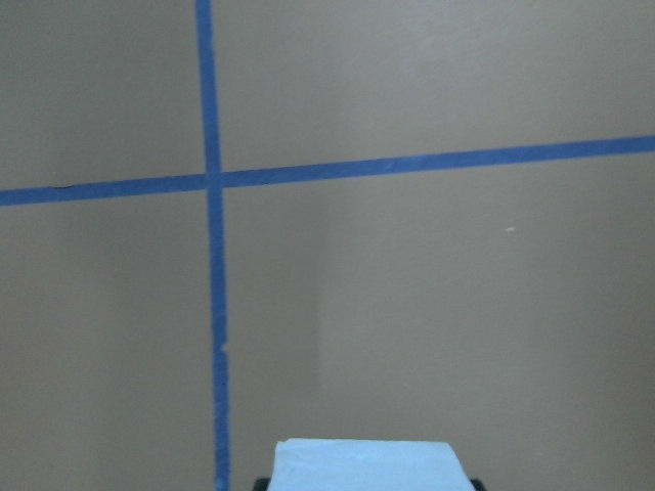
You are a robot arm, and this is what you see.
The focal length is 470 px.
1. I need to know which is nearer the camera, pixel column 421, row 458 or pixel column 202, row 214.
Pixel column 421, row 458
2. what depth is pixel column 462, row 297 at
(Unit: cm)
30.0 centimetres
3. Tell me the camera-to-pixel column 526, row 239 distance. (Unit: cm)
30.1 centimetres
